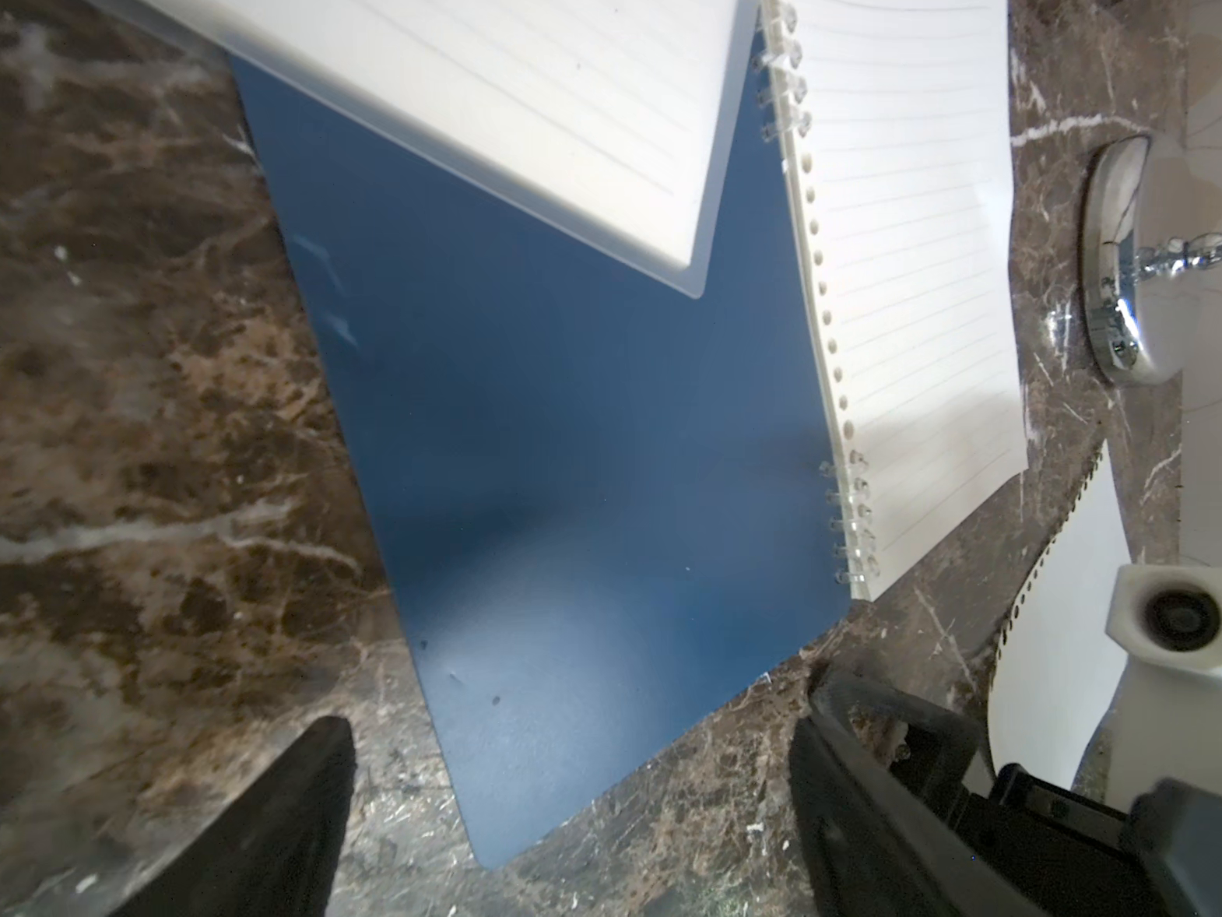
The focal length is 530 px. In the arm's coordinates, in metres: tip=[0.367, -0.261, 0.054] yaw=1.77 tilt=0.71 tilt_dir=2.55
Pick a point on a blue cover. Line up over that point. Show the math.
Blue cover: pixel (587, 425)
Going straight down, the gripper lands at: (486, 668)
Offset right in the picture ≈ 0.028 m
Offset up in the picture ≈ 0.056 m
Picture right, in the arm's axes = (cos(yaw), sin(yaw)) = (cos(1.77), sin(1.77)) = (-0.198, 0.980)
Picture up, in the arm's axes = (-sin(yaw), cos(yaw)) = (-0.980, -0.198)
Move = offset right × picture right + offset up × picture up = 0.028 × (-0.198, 0.980) + 0.056 × (-0.980, -0.198) = (-0.060, 0.016) m
Goal = tip + move = (0.367, -0.261) + (-0.060, 0.016) = (0.307, -0.245) m
Distance to move = √((-0.060)² + 0.016²) = 0.062 m
Lined up already (within 0.02 m)? 0.062 ≥ 0.02, so no
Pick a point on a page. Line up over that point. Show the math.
Page: pixel (904, 146)
Going straight down, the gripper lands at: (486, 668)
Offset right in the picture ≈ 0.177 m
Offset up in the picture ≈ 0.165 m
Picture right, in the arm's axes = (cos(yaw), sin(yaw)) = (cos(1.77), sin(1.77)) = (-0.198, 0.980)
Picture up, in the arm's axes = (-sin(yaw), cos(yaw)) = (-0.980, -0.198)
Move = offset right × picture right + offset up × picture up = 0.177 × (-0.198, 0.980) + 0.165 × (-0.980, -0.198) = (-0.197, 0.141) m
Goal = tip + move = (0.367, -0.261) + (-0.197, 0.141) = (0.170, -0.120) m
Distance to move = √((-0.197)² + 0.141²) = 0.242 m
Lined up already (within 0.02 m)? 0.242 ≥ 0.02, so no
